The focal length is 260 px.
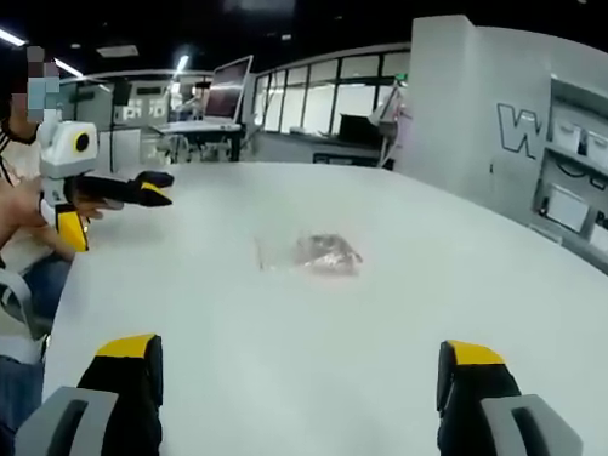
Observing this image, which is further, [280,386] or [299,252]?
[299,252]

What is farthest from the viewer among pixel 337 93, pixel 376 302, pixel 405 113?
pixel 337 93

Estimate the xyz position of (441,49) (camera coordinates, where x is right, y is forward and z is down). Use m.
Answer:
(1.653, 2.168, -2.110)

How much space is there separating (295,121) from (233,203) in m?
5.077

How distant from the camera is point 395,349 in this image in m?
0.191

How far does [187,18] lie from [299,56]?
231.9 centimetres

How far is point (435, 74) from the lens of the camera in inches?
91.70

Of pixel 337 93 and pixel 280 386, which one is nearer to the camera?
pixel 280 386

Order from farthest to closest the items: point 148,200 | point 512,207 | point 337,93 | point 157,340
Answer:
point 337,93 > point 512,207 > point 148,200 > point 157,340

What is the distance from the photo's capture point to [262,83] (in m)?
4.994

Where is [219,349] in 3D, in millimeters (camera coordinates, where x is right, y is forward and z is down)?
(-62, 168, 91)

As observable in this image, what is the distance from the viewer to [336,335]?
20.3 cm

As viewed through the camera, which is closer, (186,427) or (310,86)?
(186,427)

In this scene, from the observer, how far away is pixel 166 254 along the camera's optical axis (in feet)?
0.899

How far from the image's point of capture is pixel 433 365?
173 mm

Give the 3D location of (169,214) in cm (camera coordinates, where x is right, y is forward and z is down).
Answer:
(-22.4, 38.5, -2.3)

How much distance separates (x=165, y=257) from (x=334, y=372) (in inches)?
8.77

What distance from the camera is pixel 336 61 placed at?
4128 millimetres

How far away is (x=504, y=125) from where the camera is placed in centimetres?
182.7

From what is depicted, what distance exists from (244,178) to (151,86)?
5243mm

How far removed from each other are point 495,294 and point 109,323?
1.497ft

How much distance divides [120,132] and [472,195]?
4.525 meters

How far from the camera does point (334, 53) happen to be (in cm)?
388.3
